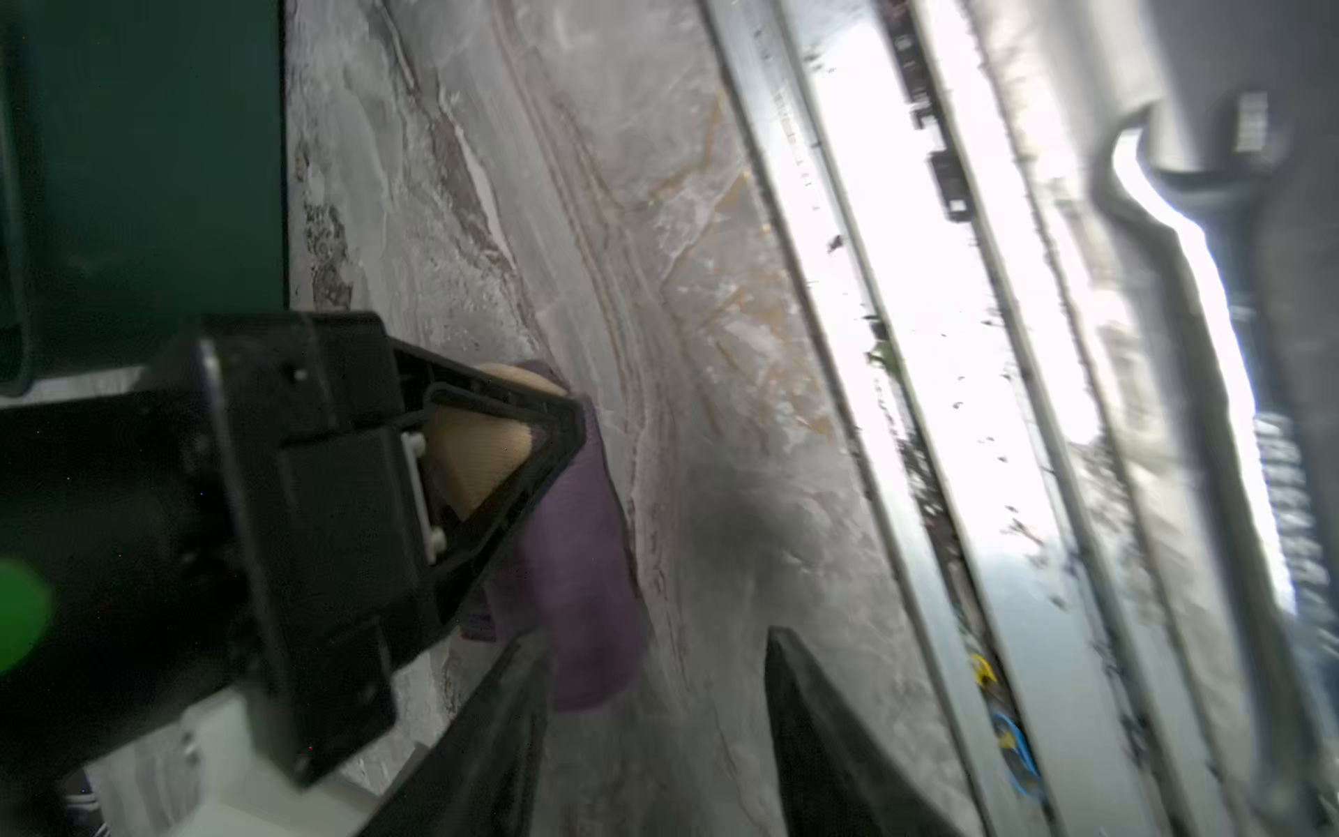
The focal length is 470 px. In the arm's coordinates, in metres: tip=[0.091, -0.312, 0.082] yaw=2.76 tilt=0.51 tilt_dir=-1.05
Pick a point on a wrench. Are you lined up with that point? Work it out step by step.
Wrench: at (1192, 213)
Going straight down, the gripper lands at: (741, 521)
Offset right in the image ≈ 0.100 m
Offset up in the image ≈ 0.086 m
Image right, in the arm's axes = (cos(yaw), sin(yaw)) = (cos(2.76), sin(2.76)) = (-0.928, 0.372)
Image up, in the arm's axes = (-sin(yaw), cos(yaw)) = (-0.372, -0.928)
Move = offset right * image right + offset up * image up = 0.100 * (-0.928, 0.372) + 0.086 * (-0.372, -0.928) = (-0.125, -0.043) m
Target = tip + move = (0.091, -0.312) + (-0.125, -0.043) = (-0.034, -0.355) m
Length of the move = sqrt((-0.125)^2 + (-0.043)^2) = 0.132 m
Lined up (within 0.02 m)? 0.132 >= 0.02, so no
